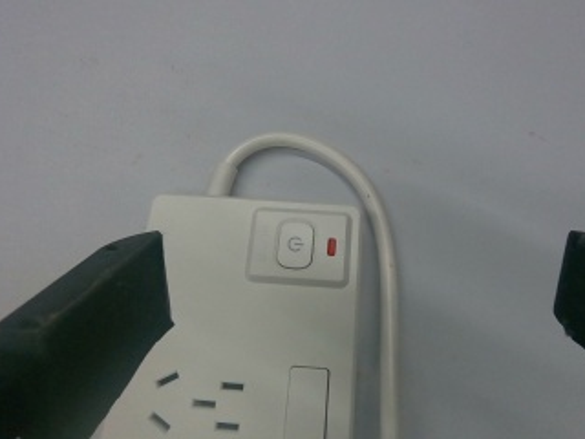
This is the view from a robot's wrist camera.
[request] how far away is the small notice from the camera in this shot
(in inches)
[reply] Not in frame
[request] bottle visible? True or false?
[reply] False
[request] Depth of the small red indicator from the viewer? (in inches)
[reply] 5.9
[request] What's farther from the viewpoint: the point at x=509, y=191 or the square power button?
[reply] point at x=509, y=191
